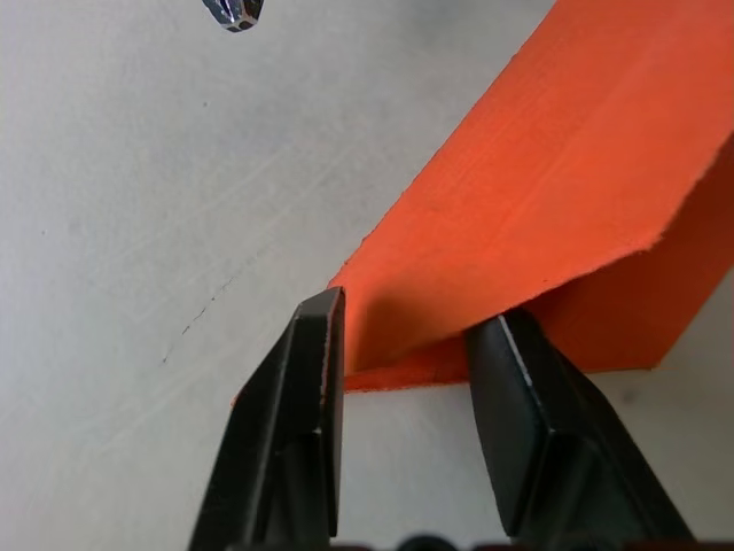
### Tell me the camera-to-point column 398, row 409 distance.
Approx. 10.3 cm

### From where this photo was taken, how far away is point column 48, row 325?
Approx. 12.9 cm

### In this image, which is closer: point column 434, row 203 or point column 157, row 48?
Point column 434, row 203

